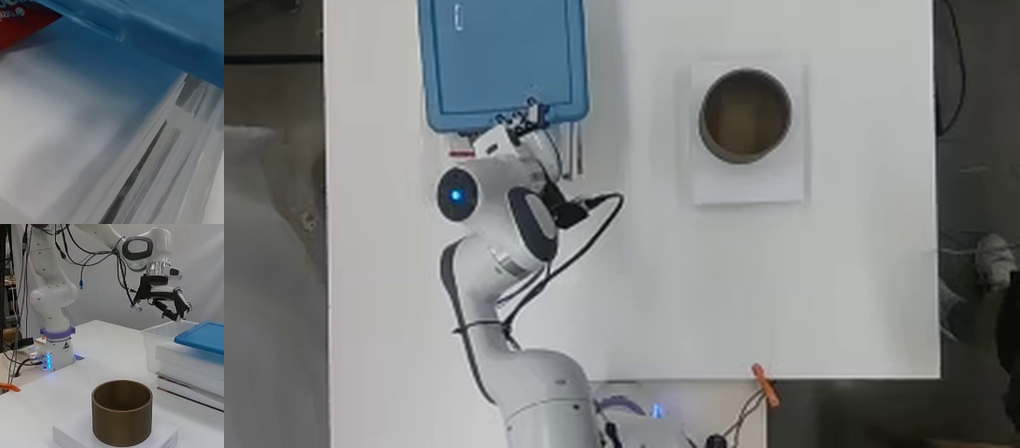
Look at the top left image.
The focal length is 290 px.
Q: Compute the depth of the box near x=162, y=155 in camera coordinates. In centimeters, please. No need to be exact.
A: 44 centimeters.
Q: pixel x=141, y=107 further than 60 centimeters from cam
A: No.
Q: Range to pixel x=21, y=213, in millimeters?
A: 148 millimeters.
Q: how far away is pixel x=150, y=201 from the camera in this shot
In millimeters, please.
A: 371 millimeters.
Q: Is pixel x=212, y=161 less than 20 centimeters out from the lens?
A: No.
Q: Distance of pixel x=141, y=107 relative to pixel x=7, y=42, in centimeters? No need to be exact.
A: 12 centimeters.
